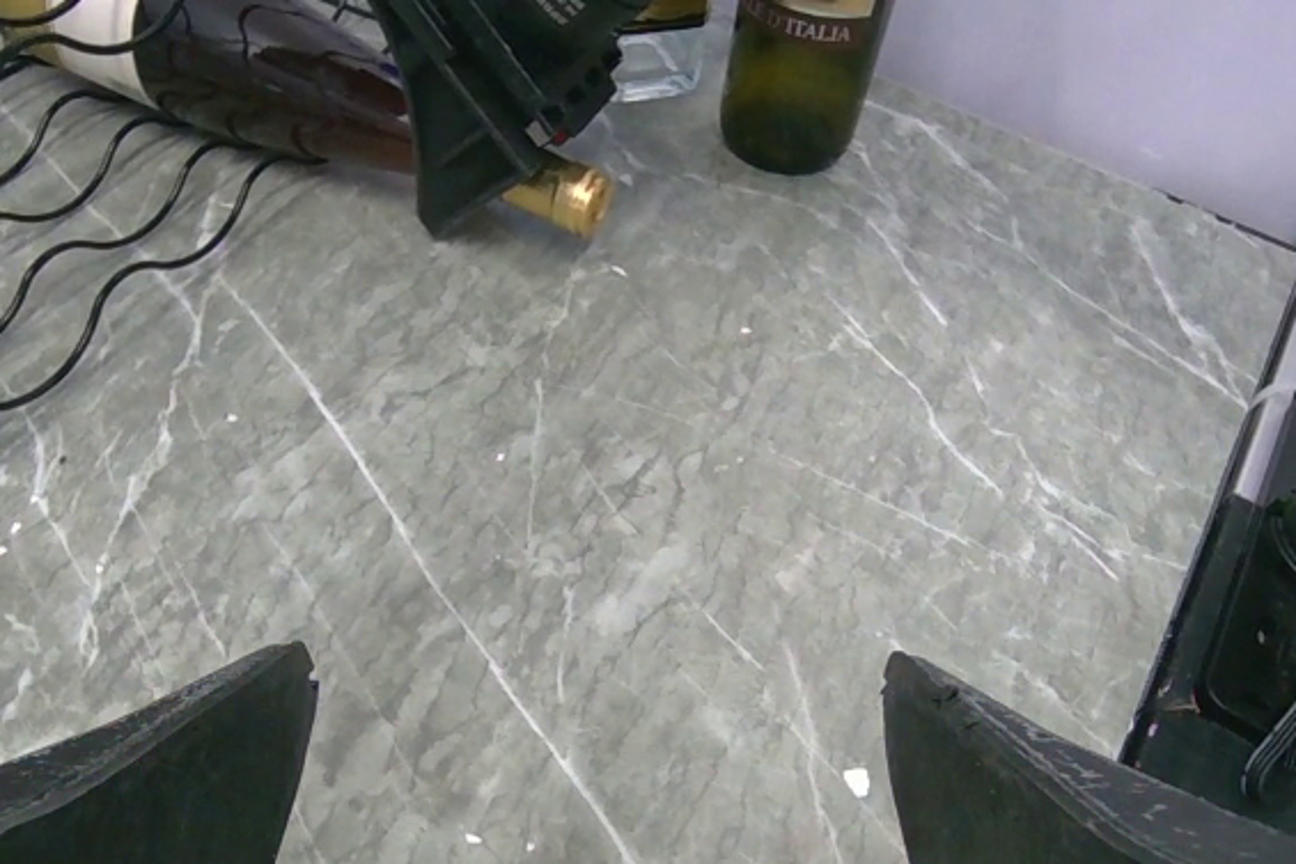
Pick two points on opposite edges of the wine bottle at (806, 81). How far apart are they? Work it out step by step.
Actual span ≈ 7.1 cm
Endpoints: (727, 68), (865, 92)
Span in pixels = √((865 − 727)² + (92 − 68)²) = 140 px
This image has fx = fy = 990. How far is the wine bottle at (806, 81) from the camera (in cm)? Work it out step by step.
Distance from the camera = focal length × actual span / span in pixels = 990 × 7.1 / 140 = 50.2 cm
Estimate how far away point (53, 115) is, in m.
0.486
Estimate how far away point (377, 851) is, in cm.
29.7
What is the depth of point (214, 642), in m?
0.332
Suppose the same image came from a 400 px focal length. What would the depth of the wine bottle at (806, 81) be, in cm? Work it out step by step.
Distance from the camera = focal length × actual span / span in pixels = 400 × 7.1 / 140 = 20.3 cm
